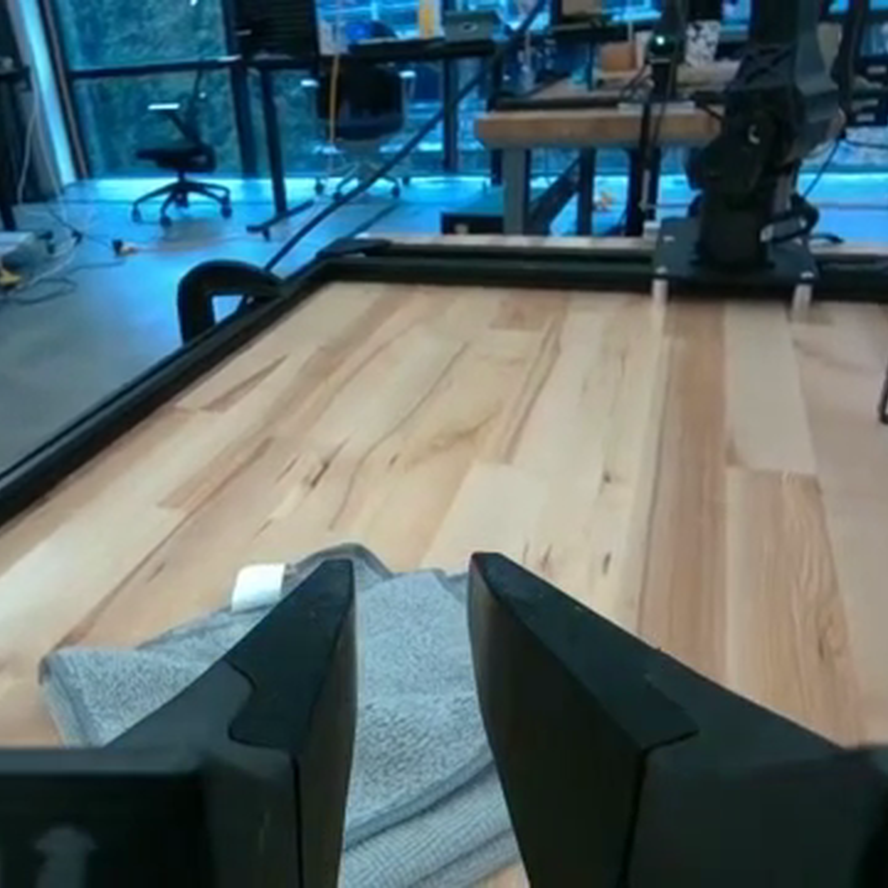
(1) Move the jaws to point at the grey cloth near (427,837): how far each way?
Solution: right 0.017m and down 0.130m
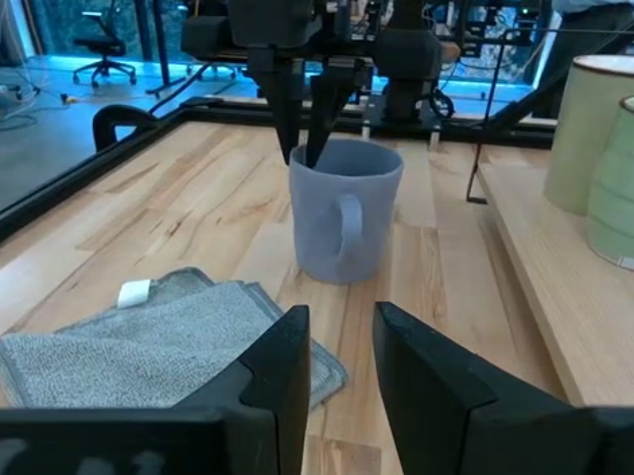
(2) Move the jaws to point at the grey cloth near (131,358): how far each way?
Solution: left 0.109m and down 0.093m
